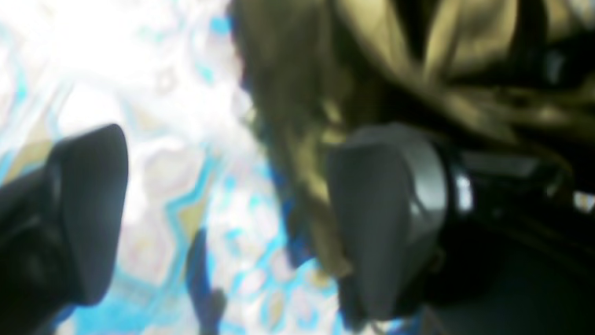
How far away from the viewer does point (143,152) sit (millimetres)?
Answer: Close to 186 mm.
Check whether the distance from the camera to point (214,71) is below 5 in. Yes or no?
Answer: no
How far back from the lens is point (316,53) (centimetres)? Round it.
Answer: It's roughly 23 cm from the lens.
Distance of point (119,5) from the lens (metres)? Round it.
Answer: Approximately 0.20 m.
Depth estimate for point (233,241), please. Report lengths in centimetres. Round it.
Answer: I'd say 20 cm.
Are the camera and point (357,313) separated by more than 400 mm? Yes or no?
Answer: no
